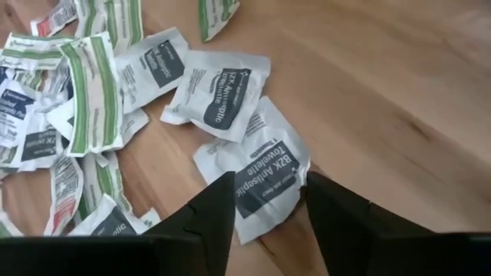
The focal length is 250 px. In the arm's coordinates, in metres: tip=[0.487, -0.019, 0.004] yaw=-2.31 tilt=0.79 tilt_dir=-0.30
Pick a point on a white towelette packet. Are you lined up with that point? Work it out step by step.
White towelette packet: pixel (257, 156)
Going straight down, the gripper lands at: (277, 181)
Offset right in the picture ~ -0.009 m
Offset up in the picture ~ 0.012 m
Picture right, in the arm's axes = (cos(yaw), sin(yaw)) = (cos(-2.31), sin(-2.31)) = (-0.674, -0.739)
Picture up, in the arm's axes = (-sin(yaw), cos(yaw)) = (0.739, -0.674)
Move = offset right * picture right + offset up * picture up = -0.009 * (-0.674, -0.739) + 0.012 * (0.739, -0.674) = (0.015, -0.001) m
New position = tip + move = (0.487, -0.019) + (0.015, -0.001) = (0.502, -0.020) m
Distance to move = sqrt(0.015**2 + (-0.001)**2) = 0.015 m
Lined up (within 0.02 m)? 0.015 < 0.02, so yes
